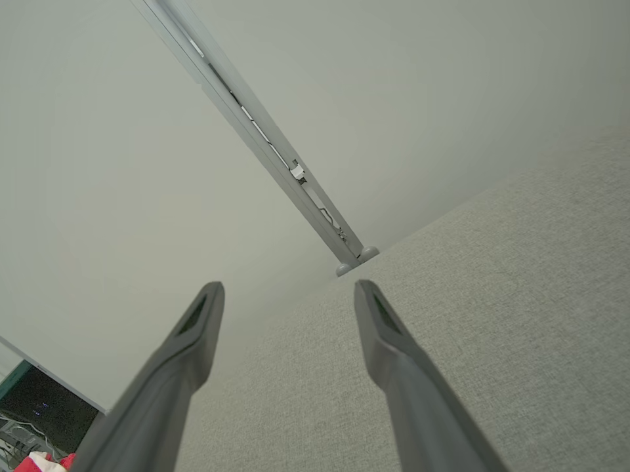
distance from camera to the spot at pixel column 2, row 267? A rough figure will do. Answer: 77 centimeters
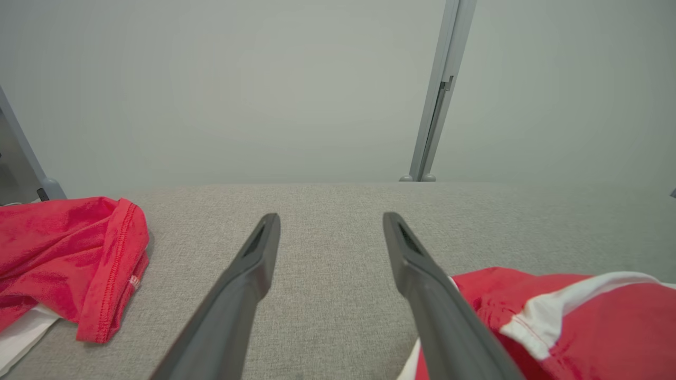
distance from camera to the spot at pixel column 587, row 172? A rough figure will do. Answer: 79 centimeters
